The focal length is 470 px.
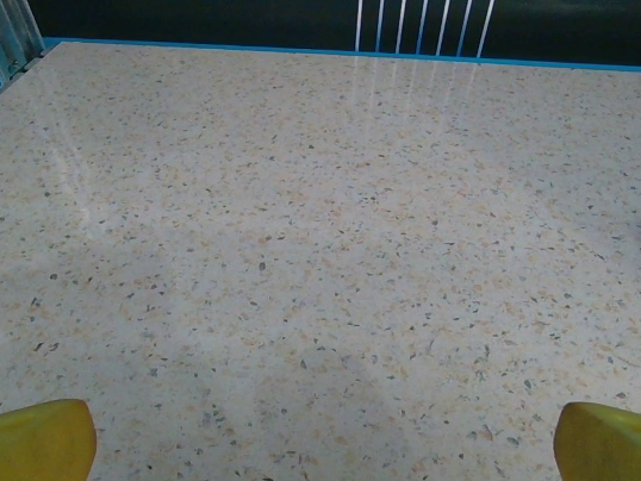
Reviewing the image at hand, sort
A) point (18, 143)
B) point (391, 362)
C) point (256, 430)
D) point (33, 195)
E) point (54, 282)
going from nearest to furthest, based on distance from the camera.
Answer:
point (256, 430)
point (391, 362)
point (54, 282)
point (33, 195)
point (18, 143)

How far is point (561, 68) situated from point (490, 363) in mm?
309

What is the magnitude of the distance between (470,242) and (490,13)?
267mm

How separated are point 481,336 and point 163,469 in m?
0.14

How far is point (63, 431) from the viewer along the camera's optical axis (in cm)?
8.3

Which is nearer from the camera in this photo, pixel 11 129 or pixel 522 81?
pixel 11 129

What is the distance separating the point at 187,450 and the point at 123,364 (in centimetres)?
4.7

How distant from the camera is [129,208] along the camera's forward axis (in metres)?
0.25

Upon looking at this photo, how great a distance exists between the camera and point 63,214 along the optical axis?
0.817 feet

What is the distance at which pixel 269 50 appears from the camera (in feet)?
1.33

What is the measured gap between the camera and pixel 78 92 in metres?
0.35

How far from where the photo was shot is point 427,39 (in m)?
0.42

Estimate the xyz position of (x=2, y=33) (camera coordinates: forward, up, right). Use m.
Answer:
(0.417, 0.186, -0.286)

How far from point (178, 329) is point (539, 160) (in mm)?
238

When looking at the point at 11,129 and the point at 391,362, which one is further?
the point at 11,129

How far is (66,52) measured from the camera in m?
0.40

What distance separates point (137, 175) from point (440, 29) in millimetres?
297

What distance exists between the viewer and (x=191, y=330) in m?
0.20

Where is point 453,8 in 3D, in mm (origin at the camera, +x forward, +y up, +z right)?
(406, 200, 114)

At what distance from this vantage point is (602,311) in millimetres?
209

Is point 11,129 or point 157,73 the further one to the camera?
point 157,73

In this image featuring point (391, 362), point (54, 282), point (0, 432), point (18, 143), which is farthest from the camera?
point (18, 143)

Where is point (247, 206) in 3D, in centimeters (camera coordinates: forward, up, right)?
(25.7, 1.9, -4.0)
